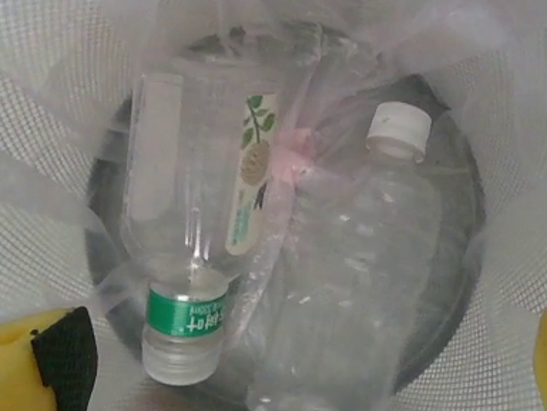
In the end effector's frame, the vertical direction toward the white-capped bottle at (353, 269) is down.
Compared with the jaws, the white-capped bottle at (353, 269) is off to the right.
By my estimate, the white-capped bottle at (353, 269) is 30.8 cm from the camera.
